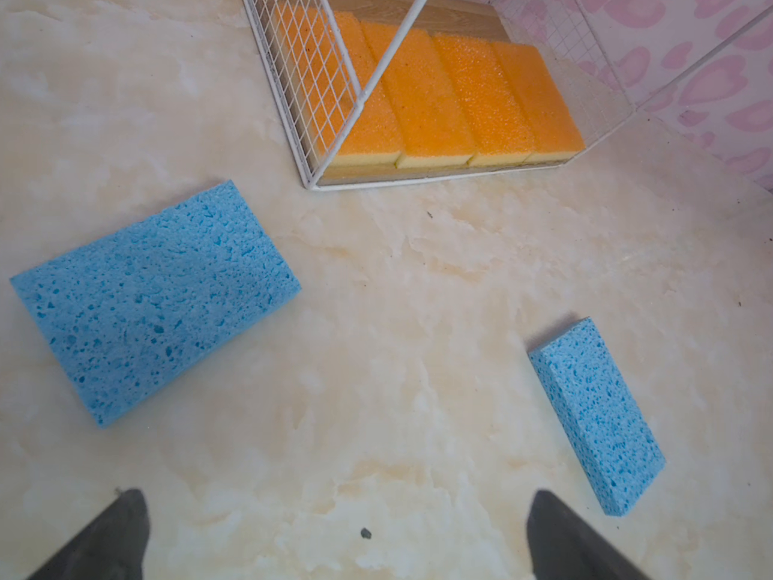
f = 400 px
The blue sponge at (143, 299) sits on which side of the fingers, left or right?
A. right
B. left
B
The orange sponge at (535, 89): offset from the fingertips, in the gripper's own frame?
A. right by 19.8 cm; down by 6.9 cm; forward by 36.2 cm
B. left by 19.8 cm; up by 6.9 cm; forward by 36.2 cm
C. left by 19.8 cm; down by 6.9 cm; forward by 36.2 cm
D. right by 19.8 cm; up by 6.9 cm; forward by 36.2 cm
D
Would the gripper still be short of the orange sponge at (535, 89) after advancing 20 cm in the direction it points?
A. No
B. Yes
B
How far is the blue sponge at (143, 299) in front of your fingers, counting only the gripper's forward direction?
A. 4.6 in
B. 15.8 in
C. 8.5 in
A
